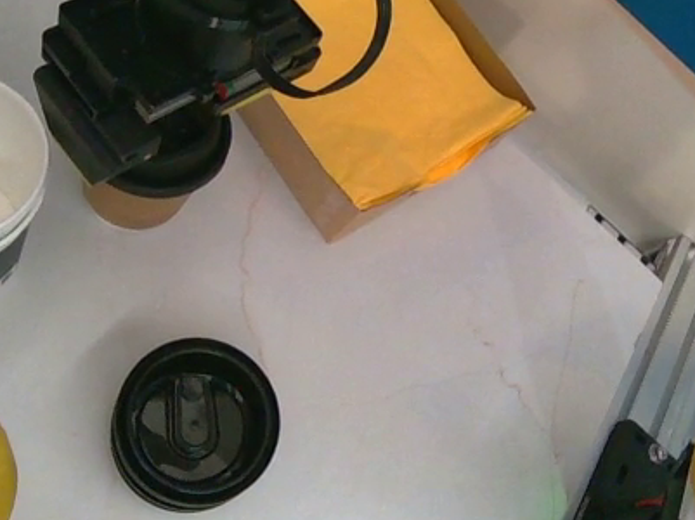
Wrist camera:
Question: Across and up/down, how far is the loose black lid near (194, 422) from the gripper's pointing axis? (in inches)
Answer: 3.3 in to the left, then 8.2 in down

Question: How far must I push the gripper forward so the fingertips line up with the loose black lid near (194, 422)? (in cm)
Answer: 22.0 cm

